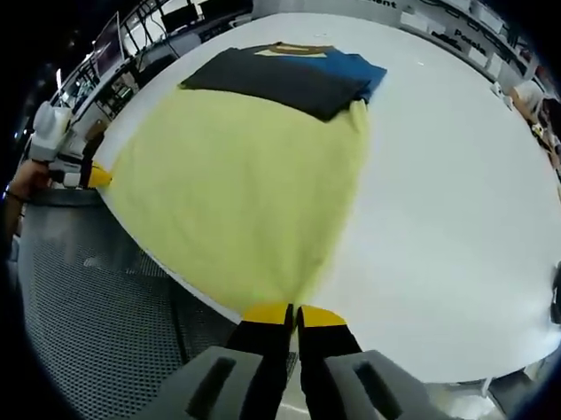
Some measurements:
the pale yellow cloth at (236,184) distance from the point at (400,219) ... 140 mm
3D dist the folded dark garment at (280,78) to the point at (142,177) ... 226 mm
shallower of the pale yellow cloth at (236,184) and the folded dark garment at (280,78) ... The pale yellow cloth
the point at (152,167) distance from lens ... 190 mm
the point at (379,346) depth from viewpoint ... 94 mm
distance camera to the point at (410,199) ... 131 mm
camera range to the point at (184,213) ... 157 mm
